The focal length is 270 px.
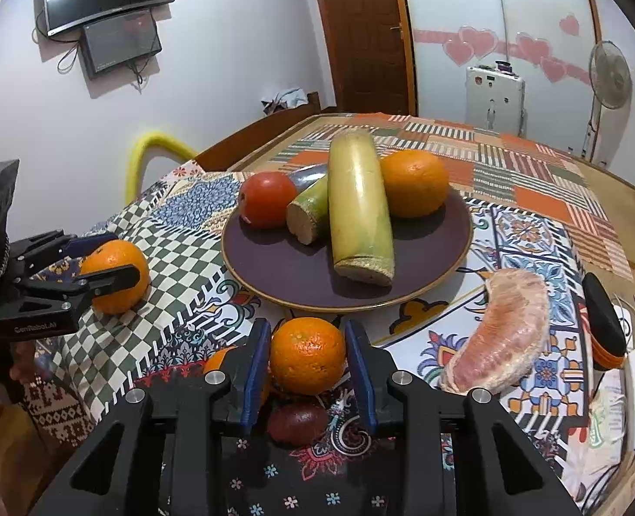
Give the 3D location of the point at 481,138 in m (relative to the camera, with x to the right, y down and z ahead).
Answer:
(0.653, -0.470, 0.843)

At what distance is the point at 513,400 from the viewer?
3.95 inches

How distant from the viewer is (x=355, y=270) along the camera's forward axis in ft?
0.474

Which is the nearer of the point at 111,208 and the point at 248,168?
the point at 248,168

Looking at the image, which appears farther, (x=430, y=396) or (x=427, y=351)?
(x=427, y=351)

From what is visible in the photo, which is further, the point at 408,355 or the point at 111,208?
the point at 111,208

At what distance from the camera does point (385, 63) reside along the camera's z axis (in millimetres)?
2015

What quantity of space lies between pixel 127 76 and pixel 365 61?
213.4 centimetres

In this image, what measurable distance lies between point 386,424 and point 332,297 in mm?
92

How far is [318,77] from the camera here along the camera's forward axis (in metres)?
2.300

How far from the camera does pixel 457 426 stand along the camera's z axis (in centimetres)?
6.2

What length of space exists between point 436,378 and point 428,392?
0.066m

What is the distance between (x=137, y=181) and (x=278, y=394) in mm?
1369

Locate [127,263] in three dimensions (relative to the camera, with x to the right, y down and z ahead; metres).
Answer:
(-0.149, 0.004, 0.174)

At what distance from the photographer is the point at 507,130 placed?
1.163 metres

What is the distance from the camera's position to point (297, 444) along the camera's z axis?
0.332 feet

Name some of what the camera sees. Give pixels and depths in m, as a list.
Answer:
- dark purple fruit (297,424): 0.101 m
- red fruit (267,200): 0.195 m
- small orange (306,356): 0.105 m
- dark plate (295,278): 0.173 m
- peeled pink pomelo segment (502,334): 0.114 m

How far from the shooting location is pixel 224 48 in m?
1.263
